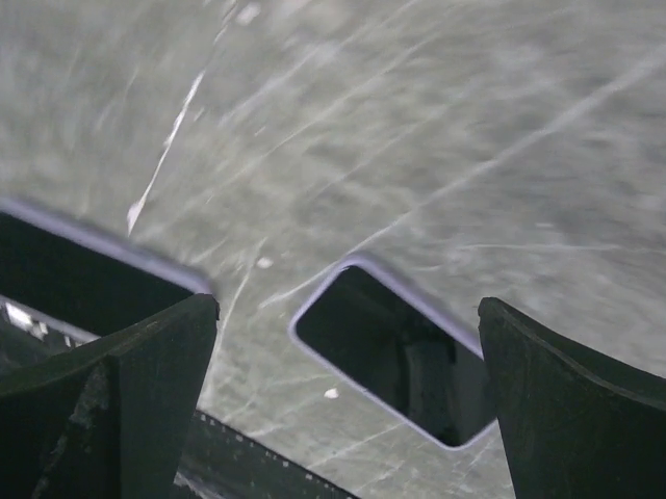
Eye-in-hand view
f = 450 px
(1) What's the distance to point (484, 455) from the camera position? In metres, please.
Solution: 0.322m.
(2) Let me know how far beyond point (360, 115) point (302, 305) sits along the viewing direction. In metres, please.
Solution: 0.045m.
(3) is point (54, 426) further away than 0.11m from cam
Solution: No.
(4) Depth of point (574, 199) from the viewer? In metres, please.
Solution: 0.248m.
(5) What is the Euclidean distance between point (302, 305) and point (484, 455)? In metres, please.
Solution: 0.175m.
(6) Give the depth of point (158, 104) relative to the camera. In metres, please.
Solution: 0.265m.
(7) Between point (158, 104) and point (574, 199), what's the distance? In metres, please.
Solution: 0.245m.
